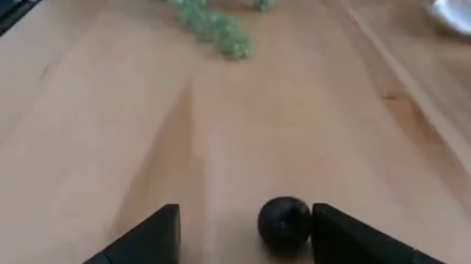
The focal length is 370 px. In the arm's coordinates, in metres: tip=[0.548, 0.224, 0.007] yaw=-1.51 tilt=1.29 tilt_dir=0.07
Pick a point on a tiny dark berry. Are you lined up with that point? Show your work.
Tiny dark berry: at (284, 224)
Where the gripper would land if lowered straight down: (251, 221)
Error right in the picture ≈ 0.009 m
Error up in the picture ≈ -0.006 m
Picture right, in the arm's axes = (cos(yaw), sin(yaw)) = (cos(-1.51), sin(-1.51)) = (0.061, -0.998)
Picture up, in the arm's axes = (-sin(yaw), cos(yaw)) = (0.998, 0.061)
Move = error right × picture right + error up × picture up = 0.009 × (0.061, -0.998) + (-0.006) × (0.998, 0.061) = (-0.005, -0.009) m
New position = tip + move = (0.548, 0.224) + (-0.005, -0.009) = (0.543, 0.215) m
Distance to move = √((-0.005)² + (-0.009)²) = 0.010 m
Lined up (within 0.02 m)? 0.010 < 0.02, so yes
